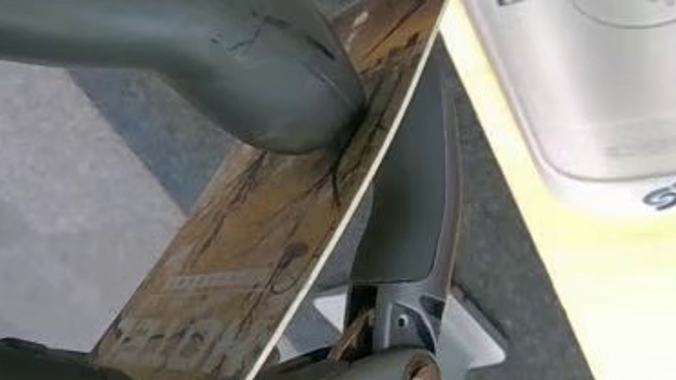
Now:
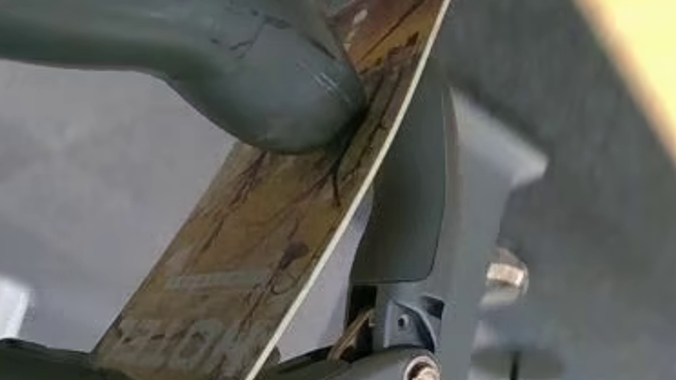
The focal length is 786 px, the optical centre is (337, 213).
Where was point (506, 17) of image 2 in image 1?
[493, 216]
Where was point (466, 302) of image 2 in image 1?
out of view
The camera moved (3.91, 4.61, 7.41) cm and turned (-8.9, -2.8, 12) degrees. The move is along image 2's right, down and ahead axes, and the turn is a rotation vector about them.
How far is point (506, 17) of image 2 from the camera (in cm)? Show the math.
Same point in image 1: (493, 216)
Lens distortion: small
Corrected for the turn = (493, 216) rotated by (8.9, 2.8, -12) degrees = (520, 56)
Disparity in y = 56 - 17 = 39 px
Pixels from centre = 56 - 213 = -157 px
Depth = (focal length * move down - pixels from centre * move ahead) / disparity = (786 * 4.61 - (-157) * 7.41) / 39 = (3623.46 - (-1163.37)) / 39 = 4786.83 / 39 = 122.7 cm
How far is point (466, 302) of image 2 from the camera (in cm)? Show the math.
Same point in image 1: out of view, so can't triangulate
Depth: about 135.8 cm
